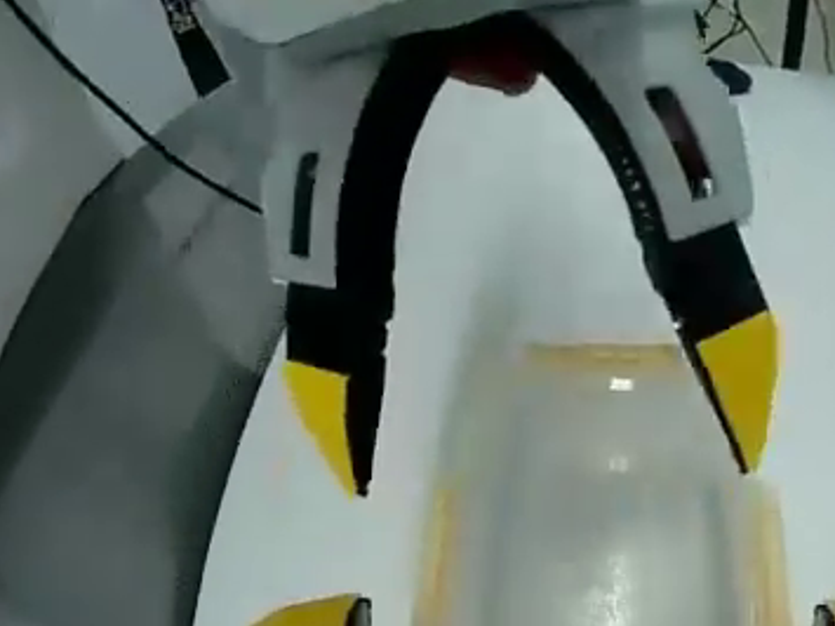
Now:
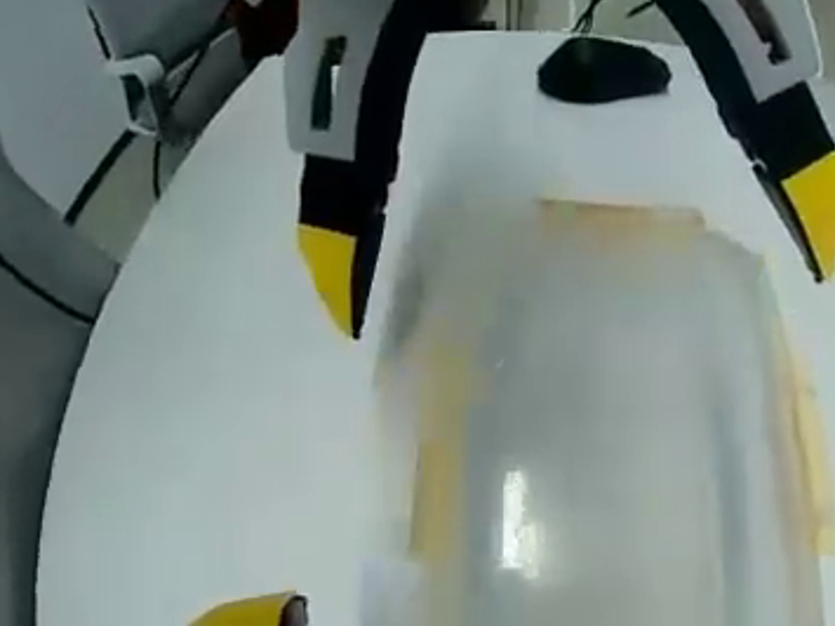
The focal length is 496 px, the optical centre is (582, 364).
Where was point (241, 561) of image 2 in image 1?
[507, 327]
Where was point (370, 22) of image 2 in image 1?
moved
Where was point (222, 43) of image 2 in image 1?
hidden
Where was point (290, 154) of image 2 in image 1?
[496, 127]
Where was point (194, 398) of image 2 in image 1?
[456, 248]
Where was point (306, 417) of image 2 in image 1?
[555, 247]
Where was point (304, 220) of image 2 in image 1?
moved
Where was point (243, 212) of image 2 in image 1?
[470, 157]
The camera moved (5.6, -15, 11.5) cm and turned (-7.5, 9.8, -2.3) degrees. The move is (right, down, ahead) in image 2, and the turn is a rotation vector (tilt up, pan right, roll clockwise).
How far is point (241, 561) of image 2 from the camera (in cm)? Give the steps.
Match in image 1: (507, 327)
Lens distortion: too large to triangulate
Depth ≈ 16.7 cm
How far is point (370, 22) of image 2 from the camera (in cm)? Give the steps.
Match in image 1: it moved, so can't triangulate
Depth ≈ 9.3 cm
